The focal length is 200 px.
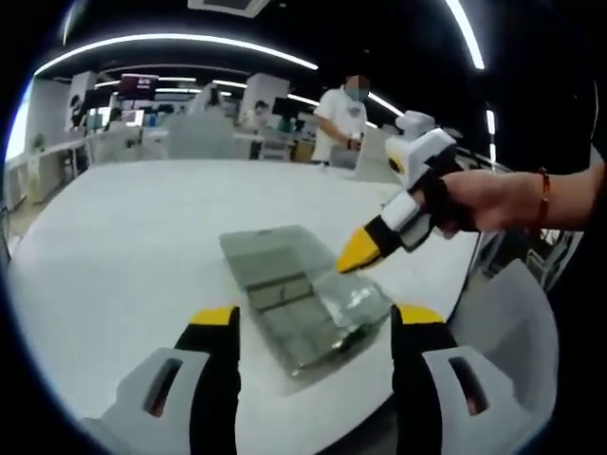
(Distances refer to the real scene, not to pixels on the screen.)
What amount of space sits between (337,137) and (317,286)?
133.1 cm

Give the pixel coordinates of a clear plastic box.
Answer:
(327, 317)

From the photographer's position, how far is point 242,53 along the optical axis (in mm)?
3133

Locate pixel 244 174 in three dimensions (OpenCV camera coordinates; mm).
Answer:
(-293, -196, 821)

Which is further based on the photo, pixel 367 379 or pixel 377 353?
pixel 377 353

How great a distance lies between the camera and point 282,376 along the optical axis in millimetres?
164

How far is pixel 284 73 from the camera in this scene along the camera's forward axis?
4053 mm

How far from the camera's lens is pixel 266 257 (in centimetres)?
30.5

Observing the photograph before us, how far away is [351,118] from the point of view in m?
1.47

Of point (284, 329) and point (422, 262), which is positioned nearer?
point (284, 329)

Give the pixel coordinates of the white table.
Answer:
(123,256)

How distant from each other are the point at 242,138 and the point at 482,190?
2986 mm

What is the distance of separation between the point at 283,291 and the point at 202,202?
377 millimetres

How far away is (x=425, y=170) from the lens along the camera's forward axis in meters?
0.17

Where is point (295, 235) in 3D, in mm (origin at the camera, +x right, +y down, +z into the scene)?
(-32, 29, 378)

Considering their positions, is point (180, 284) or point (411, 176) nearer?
point (411, 176)

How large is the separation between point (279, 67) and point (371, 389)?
554.4 cm

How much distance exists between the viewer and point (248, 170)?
0.91 m

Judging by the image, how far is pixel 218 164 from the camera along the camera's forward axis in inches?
35.75
